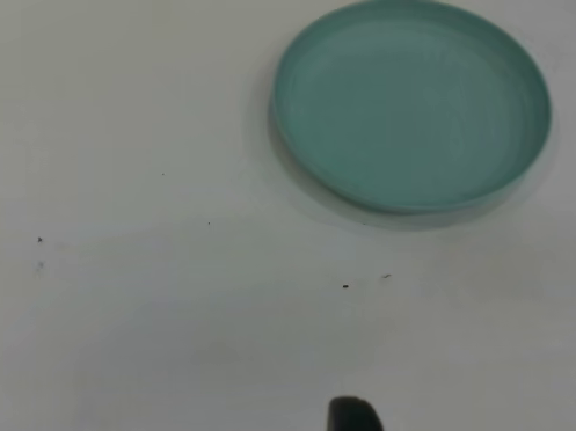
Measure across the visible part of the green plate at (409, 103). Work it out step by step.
Actual size ≈ 20.0 cm
Edges: (272, 106), (549, 106)
Size in the image = 549 − 272 = 277 px
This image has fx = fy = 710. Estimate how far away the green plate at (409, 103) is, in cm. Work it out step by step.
Distance from the camera = focal length × actual size / size in the image = 710 × 20.0 / 277 = 51.3 cm
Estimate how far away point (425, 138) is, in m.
0.523
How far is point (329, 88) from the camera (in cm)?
54.4
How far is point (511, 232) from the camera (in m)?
0.490
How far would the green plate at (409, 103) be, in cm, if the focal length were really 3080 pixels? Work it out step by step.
Distance from the camera = focal length × actual size / size in the image = 3080 × 20.0 / 277 = 222.4 cm
